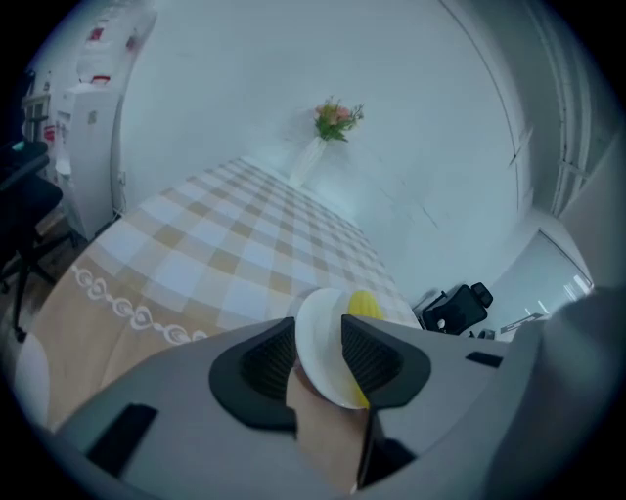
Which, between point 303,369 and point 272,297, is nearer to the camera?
point 303,369

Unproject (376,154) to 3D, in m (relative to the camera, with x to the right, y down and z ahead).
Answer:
(0.259, -0.395, 0.556)

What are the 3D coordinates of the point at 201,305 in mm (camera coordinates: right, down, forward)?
(-97, 51, 102)

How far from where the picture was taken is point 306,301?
167mm

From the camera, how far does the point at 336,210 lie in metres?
0.643

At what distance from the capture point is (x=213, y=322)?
0.322 feet

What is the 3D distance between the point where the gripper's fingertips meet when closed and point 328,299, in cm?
8.7

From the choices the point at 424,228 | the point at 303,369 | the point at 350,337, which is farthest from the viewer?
the point at 424,228

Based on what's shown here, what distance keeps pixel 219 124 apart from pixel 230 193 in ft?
1.477

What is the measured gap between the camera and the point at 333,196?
66.8 centimetres

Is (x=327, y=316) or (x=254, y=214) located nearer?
(x=327, y=316)

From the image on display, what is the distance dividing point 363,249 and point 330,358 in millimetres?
374

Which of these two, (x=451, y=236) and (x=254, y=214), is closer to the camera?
(x=254, y=214)

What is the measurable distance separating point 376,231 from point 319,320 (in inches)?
29.48

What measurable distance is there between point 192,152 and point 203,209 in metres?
0.559

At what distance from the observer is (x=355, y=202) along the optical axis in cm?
69.5

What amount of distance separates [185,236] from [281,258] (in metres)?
0.127

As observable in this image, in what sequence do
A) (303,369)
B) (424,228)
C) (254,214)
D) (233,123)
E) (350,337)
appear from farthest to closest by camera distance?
(424,228), (233,123), (254,214), (303,369), (350,337)

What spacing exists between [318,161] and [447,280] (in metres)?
1.661

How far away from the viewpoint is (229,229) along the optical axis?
0.619ft

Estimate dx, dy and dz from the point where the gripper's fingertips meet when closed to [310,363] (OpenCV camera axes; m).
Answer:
(-0.013, 0.058, 0.006)

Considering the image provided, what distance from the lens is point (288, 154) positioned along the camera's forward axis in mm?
534

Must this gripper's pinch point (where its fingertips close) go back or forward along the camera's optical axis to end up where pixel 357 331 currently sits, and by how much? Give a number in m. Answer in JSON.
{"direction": "back", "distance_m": 0.030}

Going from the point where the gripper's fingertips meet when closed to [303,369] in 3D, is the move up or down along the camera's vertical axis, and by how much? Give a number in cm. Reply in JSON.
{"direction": "down", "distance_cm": 5.9}

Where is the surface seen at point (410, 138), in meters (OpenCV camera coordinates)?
(0.417, -0.478, 0.503)

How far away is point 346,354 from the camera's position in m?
0.090

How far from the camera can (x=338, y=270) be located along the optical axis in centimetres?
28.1
